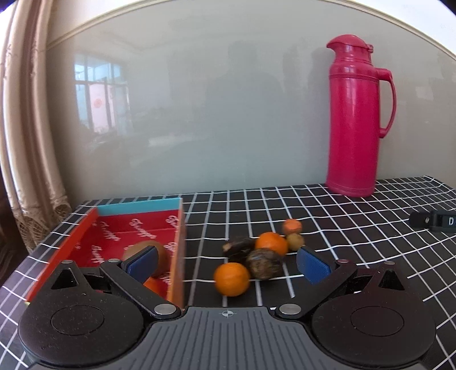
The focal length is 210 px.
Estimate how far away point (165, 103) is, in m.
0.477
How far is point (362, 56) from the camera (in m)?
0.327
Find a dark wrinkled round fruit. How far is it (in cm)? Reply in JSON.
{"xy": [264, 263], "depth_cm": 23.2}
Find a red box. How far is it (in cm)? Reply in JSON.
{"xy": [136, 227], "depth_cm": 35.8}
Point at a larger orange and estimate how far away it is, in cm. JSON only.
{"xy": [271, 243], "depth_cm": 26.0}
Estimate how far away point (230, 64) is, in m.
0.442
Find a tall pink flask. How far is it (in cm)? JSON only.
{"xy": [355, 113], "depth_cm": 37.7}
